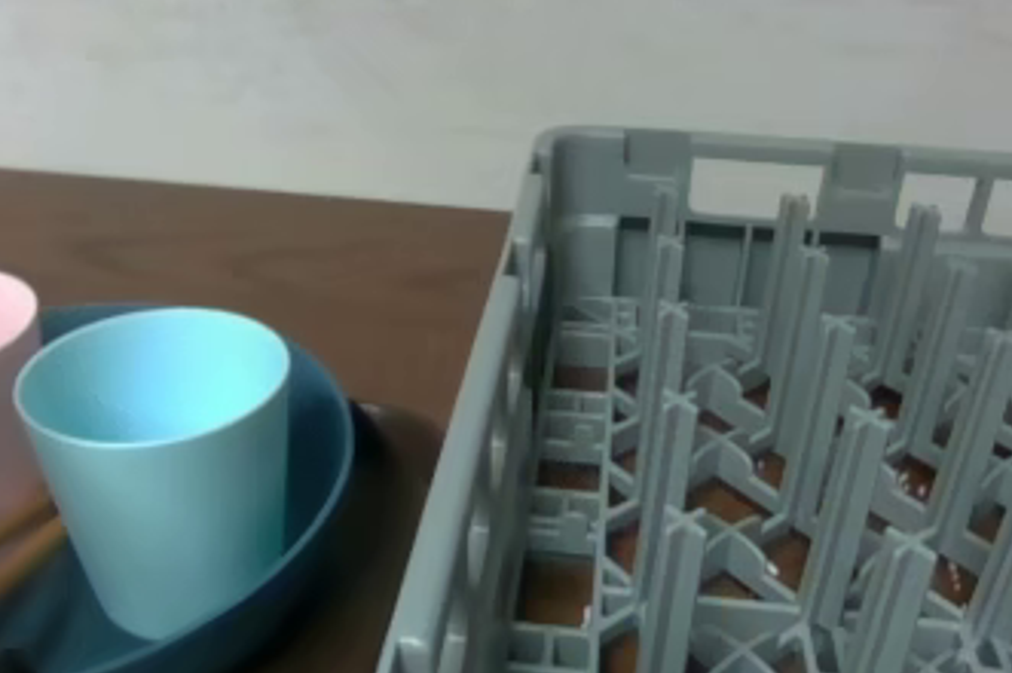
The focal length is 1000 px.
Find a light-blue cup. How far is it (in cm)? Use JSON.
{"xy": [154, 393], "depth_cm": 31.4}
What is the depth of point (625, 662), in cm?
30.2
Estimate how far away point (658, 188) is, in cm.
44.8
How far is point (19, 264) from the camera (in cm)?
53.6
